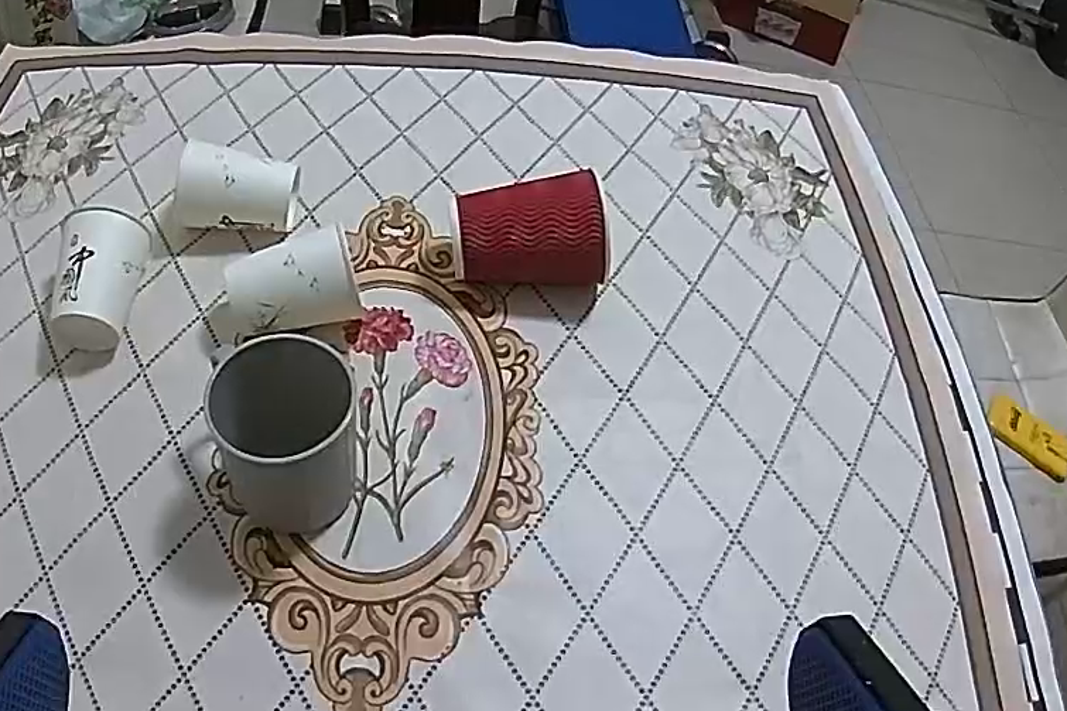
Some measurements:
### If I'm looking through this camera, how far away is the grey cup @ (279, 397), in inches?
19.7 in

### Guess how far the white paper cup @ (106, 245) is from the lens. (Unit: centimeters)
57.9 cm

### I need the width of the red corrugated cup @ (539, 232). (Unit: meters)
0.100 m

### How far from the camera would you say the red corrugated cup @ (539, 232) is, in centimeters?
59.2 cm

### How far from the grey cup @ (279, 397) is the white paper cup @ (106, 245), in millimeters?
191 mm

